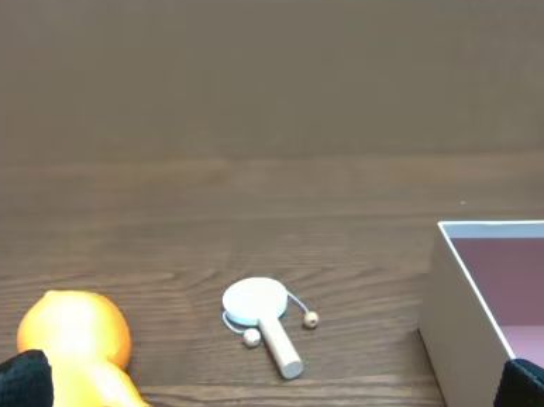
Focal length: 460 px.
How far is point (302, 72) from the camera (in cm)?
56.2
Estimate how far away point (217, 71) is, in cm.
55.8
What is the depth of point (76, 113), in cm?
58.2
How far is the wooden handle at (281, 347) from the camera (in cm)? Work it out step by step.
Physical size ~ 4.8 cm
Endpoints: (266, 317), (296, 377)
Size in pixels = sqrt((296 - 266)**2 + (377 - 317)**2) = 67 px
Depth = focal length * physical size / size in pixels = 460 * 4.8 / 67 = 33.0 cm
